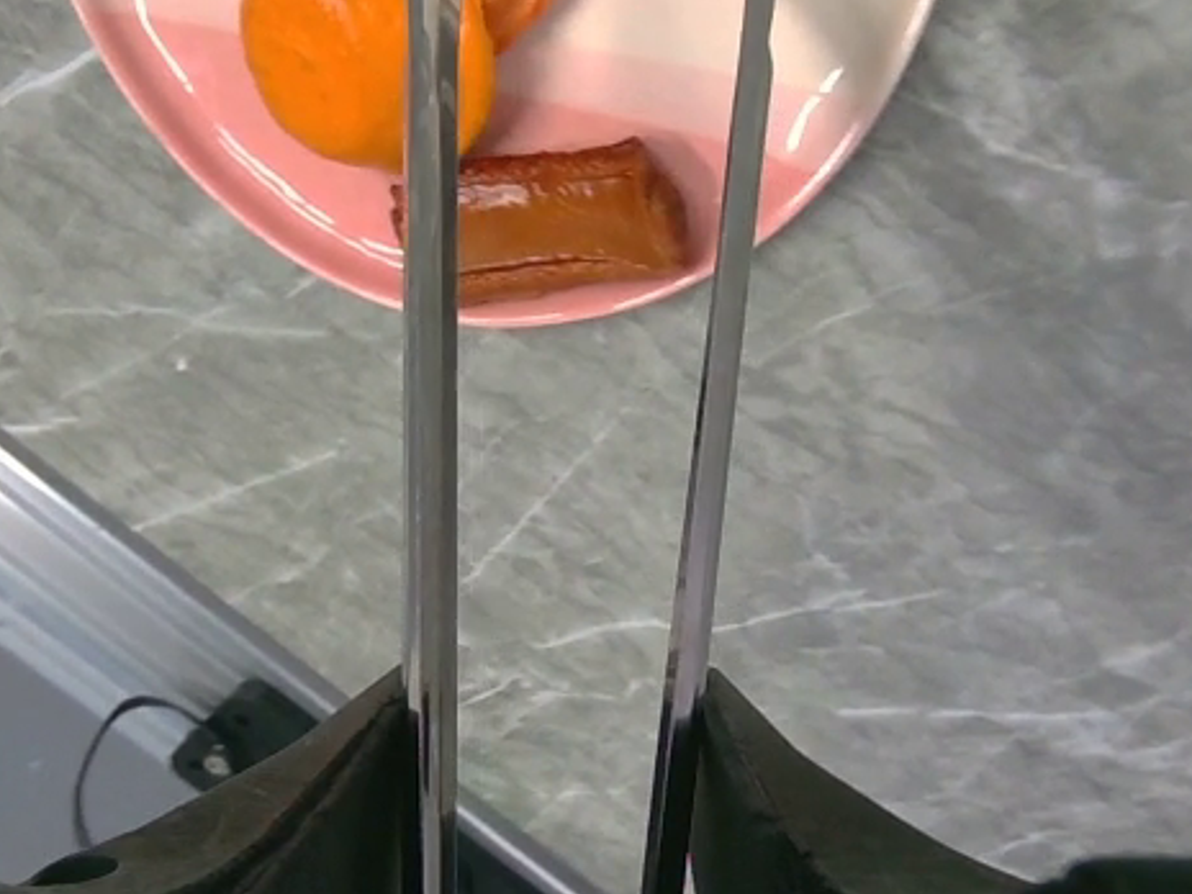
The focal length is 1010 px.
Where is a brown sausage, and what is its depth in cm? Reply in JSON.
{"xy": [558, 219], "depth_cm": 24.2}
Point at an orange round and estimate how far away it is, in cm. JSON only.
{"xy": [324, 11], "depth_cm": 20.8}
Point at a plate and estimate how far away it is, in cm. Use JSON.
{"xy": [633, 57], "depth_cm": 23.2}
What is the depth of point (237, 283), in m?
0.295
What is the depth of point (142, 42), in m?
0.251
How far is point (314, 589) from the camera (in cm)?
35.5
